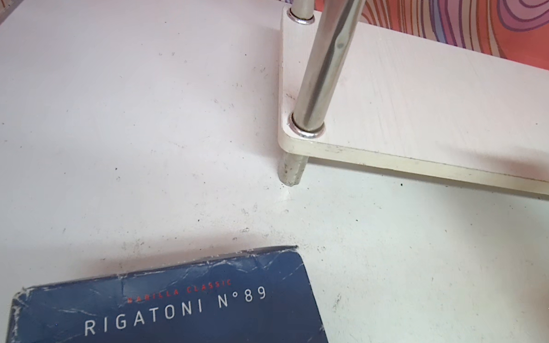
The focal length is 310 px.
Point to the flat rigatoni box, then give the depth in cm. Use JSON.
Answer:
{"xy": [180, 317], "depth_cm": 15.2}

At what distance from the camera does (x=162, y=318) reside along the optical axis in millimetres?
150

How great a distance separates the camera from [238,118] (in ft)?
1.12

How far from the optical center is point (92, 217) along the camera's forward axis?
245 mm

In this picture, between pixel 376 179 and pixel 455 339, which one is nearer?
pixel 455 339

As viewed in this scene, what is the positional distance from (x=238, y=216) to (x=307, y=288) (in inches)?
4.40

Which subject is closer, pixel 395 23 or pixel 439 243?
pixel 439 243

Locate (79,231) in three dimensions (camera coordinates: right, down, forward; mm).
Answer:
(-145, 43, 237)

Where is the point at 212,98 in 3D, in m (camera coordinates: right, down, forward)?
(-0.066, -0.072, 0.352)

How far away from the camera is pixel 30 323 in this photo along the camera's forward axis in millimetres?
136

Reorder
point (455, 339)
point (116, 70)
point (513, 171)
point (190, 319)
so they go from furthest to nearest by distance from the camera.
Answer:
point (116, 70), point (513, 171), point (455, 339), point (190, 319)

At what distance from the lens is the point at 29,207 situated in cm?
24.1

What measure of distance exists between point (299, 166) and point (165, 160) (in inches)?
4.78

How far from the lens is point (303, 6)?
1.125 feet

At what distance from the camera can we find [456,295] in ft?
0.84

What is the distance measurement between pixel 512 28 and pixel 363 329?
0.61 metres

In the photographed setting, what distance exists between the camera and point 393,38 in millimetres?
373

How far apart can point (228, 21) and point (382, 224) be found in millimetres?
333
